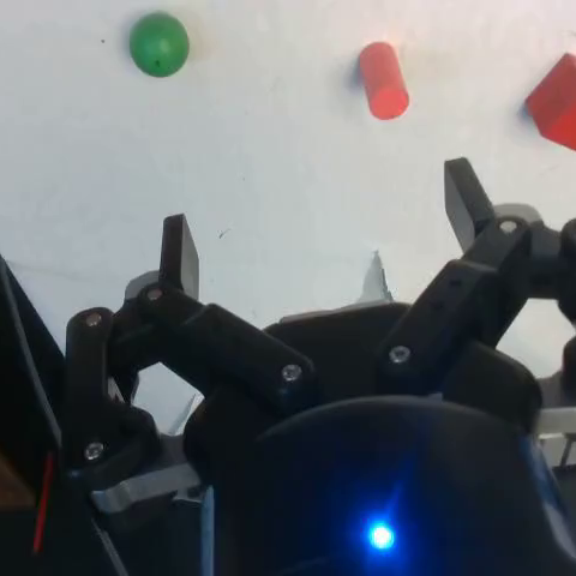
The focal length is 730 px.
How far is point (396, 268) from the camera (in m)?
0.752
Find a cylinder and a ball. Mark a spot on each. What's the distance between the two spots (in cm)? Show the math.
Cylinder: pixel (383, 81), depth ≈ 52.5 cm
Ball: pixel (157, 43), depth ≈ 52.0 cm
Gap across the image ≈ 16.3 cm
Depth gap = 52.5 - 52.0 = 0.5 cm
Straight-line distance = √(gap across the image² + depth gap²) = √(16.3² + 0.5²) = 16.3 cm
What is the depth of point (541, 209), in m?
0.691
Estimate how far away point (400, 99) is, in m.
0.520
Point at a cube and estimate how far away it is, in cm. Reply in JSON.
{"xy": [570, 101], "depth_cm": 54.6}
